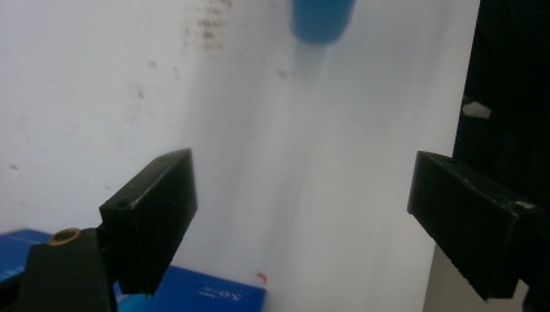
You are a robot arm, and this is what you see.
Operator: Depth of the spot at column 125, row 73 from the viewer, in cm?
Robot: 27.2 cm
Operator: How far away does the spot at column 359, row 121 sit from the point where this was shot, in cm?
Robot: 25.6 cm
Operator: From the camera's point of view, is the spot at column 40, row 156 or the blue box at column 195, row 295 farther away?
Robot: The spot at column 40, row 156
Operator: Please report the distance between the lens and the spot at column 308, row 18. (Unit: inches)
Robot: 10.3 in
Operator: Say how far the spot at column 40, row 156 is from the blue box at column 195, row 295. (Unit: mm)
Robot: 208 mm
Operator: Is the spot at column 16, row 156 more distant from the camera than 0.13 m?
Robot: Yes
